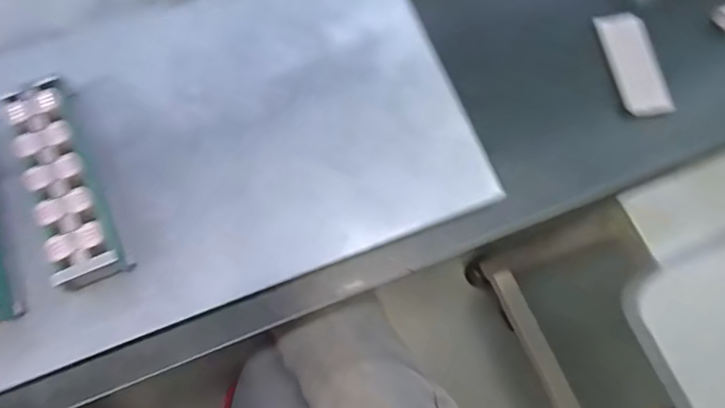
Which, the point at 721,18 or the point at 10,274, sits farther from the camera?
the point at 721,18

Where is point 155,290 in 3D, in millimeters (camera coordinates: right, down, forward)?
(-190, 80, 424)

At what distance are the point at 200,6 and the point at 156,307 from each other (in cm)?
30.5

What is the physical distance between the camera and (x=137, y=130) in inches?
17.85

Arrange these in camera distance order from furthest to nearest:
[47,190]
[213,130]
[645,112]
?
[645,112] > [213,130] > [47,190]

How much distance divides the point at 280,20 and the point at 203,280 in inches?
10.86

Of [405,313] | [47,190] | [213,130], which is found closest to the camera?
[47,190]

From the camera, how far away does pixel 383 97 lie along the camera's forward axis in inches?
19.02

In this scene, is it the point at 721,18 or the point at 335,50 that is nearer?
the point at 335,50

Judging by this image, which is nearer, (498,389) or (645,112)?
(645,112)

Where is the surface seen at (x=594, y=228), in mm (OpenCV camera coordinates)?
(308, 33, 681)

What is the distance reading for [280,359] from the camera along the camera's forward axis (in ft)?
1.87

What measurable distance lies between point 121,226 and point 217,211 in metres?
0.09

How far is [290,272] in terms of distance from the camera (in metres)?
0.44

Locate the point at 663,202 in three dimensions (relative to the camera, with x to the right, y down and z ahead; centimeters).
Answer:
(39.0, -0.2, 67.3)

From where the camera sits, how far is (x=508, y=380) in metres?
1.13

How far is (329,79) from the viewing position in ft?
1.60

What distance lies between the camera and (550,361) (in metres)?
1.11

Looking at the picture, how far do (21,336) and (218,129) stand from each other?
263 millimetres

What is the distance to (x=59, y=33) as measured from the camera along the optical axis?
46.4 cm

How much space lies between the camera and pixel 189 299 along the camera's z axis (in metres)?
0.42

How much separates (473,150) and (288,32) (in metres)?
0.22

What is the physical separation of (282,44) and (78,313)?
326 millimetres
